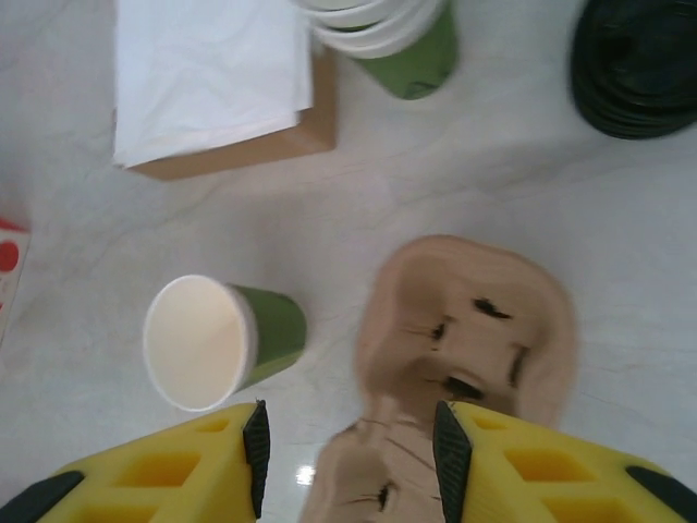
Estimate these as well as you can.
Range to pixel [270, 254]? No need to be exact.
I'd say 39 cm.
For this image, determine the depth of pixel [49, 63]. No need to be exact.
Roughly 55 cm from the viewpoint.
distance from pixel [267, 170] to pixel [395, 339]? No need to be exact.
Just about 23 cm.
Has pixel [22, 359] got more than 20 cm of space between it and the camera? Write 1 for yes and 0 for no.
1
